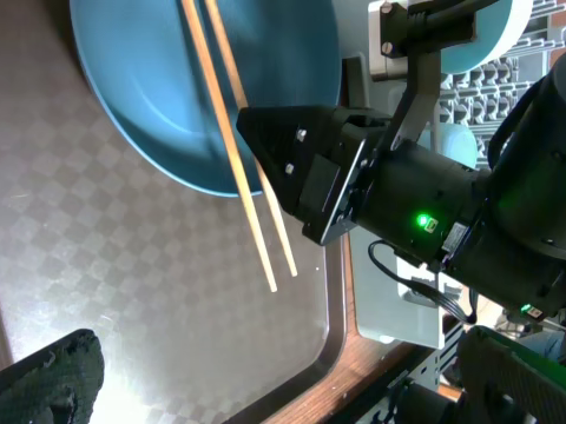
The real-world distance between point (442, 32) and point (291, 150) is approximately 9.6 centimeters.
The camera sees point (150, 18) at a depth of 25.2 centimeters.
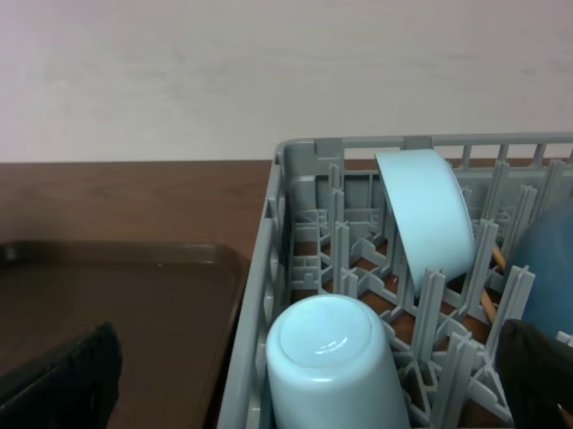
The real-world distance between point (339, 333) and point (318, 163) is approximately 26.9 centimeters.
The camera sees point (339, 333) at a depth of 17.7 centimeters.
